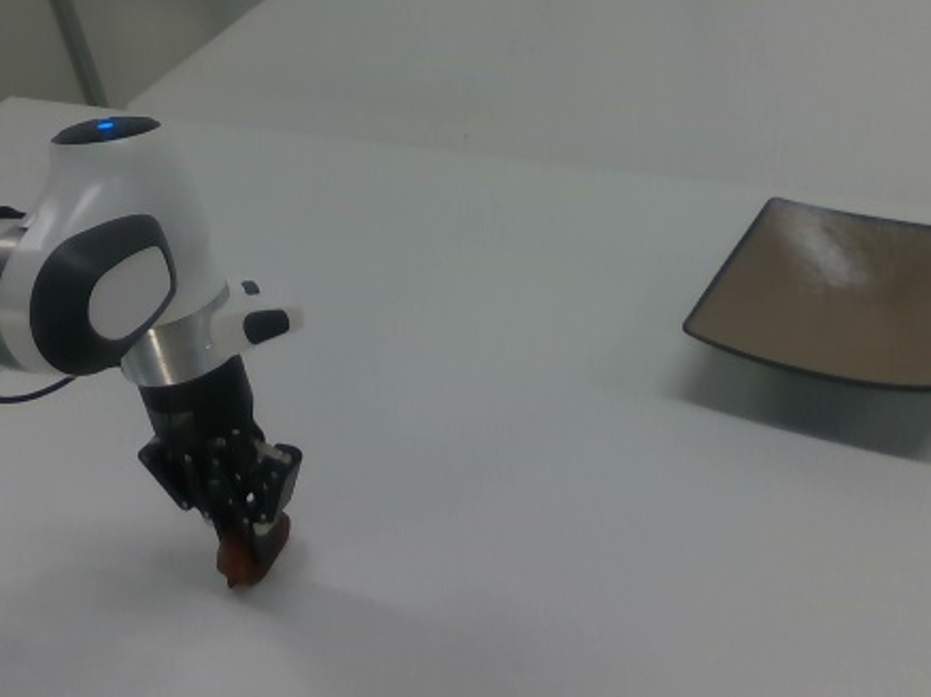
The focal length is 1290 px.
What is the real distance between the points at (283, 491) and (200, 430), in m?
0.080
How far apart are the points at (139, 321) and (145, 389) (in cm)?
12.1
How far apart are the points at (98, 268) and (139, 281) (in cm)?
3.4
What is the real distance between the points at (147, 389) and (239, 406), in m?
0.064
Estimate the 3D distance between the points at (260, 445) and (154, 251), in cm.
19.3
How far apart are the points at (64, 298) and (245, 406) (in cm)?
20.4
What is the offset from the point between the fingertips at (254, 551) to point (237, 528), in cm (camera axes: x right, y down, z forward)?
-1.4, -1.7, 0.4
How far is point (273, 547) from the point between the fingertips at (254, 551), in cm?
2.9
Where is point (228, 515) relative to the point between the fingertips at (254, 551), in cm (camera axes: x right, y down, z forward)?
-1.9, -2.9, -0.6
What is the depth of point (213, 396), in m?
0.892
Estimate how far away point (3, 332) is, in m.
0.760
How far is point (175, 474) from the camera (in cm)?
97.4
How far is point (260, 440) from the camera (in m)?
0.928
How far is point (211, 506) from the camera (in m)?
0.965
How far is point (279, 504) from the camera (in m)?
0.930
